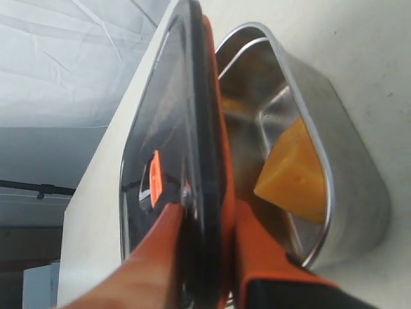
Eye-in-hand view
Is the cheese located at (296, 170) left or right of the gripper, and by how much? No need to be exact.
Roughly 0.05 m right.
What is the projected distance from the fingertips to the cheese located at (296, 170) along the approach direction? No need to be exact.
The cheese located at (296, 170): 0.05 m.
